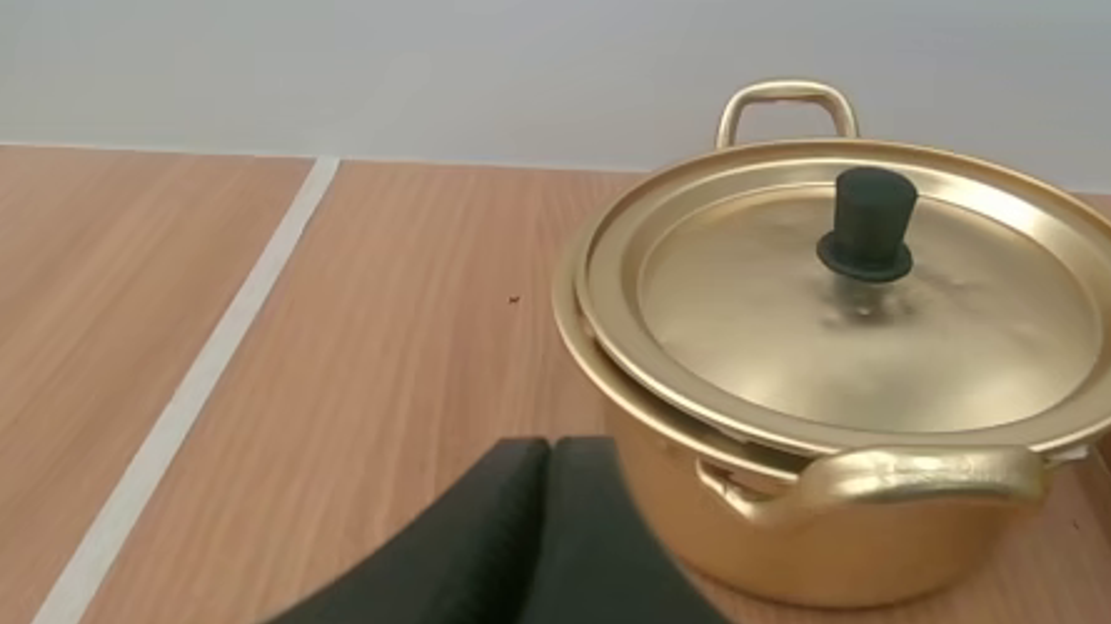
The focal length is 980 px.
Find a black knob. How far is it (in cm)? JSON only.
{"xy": [862, 248], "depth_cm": 27.8}
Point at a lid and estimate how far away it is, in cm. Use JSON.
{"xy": [830, 293], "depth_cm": 27.5}
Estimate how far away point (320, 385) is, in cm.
34.9
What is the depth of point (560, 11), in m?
0.45
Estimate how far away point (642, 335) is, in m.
0.26
